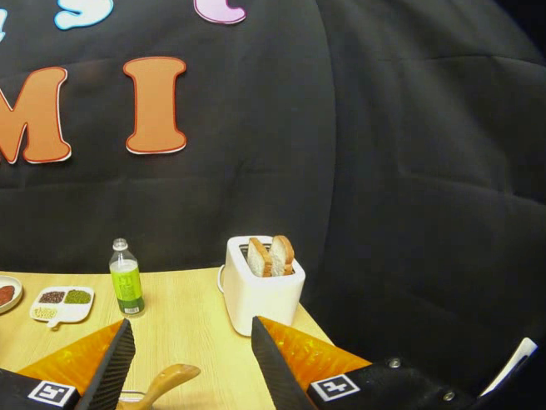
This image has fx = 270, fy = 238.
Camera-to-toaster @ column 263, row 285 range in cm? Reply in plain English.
Looking through the camera, the toaster @ column 263, row 285 is about 44.8 centimeters away.

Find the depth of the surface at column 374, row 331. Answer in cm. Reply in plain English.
The camera's distance to the surface at column 374, row 331 comes out to 71.6 centimeters.

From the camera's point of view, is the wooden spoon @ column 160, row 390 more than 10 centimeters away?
Yes.

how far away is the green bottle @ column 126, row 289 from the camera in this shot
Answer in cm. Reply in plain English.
The green bottle @ column 126, row 289 is at a depth of 46.5 centimeters.

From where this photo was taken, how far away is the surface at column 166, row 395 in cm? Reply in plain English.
As far as I can tell, the surface at column 166, row 395 is 30.3 centimeters from the camera.

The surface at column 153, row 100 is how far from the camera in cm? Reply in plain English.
Relative to the camera, the surface at column 153, row 100 sits at a depth of 60.1 centimeters.

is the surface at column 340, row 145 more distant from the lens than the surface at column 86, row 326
Yes.

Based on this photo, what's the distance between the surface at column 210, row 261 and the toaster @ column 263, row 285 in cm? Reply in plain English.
The toaster @ column 263, row 285 lies at a distance from the surface at column 210, row 261 of about 40.0 centimeters.

